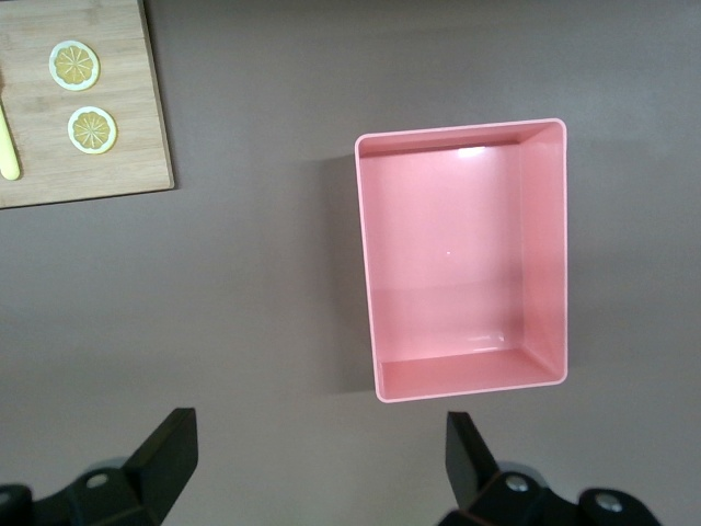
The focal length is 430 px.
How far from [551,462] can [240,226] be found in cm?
59.2

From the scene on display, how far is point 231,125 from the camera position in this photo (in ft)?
1.824

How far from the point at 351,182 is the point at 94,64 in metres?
0.354

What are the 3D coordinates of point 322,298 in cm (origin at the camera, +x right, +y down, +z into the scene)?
(-4.3, 4.8, 59.9)

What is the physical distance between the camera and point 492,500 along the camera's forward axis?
3.87 inches

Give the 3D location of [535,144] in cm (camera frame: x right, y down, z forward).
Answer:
(23.3, -15.5, 54.1)

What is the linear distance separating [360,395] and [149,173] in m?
0.424

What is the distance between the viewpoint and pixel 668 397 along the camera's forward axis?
643 millimetres

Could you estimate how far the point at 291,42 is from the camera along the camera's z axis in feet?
1.777

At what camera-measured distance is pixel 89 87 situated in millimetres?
530

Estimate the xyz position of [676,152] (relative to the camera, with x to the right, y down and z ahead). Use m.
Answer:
(0.448, -0.155, 0.582)

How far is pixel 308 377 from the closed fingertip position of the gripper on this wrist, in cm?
46.9

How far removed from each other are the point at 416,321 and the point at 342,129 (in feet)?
0.934

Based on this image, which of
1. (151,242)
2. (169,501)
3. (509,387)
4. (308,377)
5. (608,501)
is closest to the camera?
(608,501)

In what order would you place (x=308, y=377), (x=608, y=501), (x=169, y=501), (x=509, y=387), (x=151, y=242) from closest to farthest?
(x=608, y=501) < (x=169, y=501) < (x=509, y=387) < (x=151, y=242) < (x=308, y=377)

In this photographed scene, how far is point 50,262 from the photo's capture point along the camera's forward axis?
0.576 m

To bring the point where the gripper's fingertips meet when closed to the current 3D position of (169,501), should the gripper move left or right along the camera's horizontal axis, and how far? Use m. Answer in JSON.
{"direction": "left", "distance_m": 0.044}

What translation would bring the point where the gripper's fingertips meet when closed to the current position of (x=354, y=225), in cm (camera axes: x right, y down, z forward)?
(1.2, -11.4, 42.0)

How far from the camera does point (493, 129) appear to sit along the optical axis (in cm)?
49.6

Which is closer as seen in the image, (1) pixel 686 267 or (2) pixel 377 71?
(2) pixel 377 71

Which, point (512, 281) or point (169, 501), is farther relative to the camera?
point (512, 281)

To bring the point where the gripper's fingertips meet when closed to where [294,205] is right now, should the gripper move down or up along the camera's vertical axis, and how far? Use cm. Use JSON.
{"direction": "up", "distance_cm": 14.0}

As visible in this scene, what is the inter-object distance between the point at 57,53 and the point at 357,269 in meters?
0.467

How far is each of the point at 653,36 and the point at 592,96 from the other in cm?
10.6

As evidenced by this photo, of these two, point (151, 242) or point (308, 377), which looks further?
point (308, 377)

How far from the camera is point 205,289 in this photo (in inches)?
23.25

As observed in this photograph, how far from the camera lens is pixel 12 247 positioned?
57.1 cm
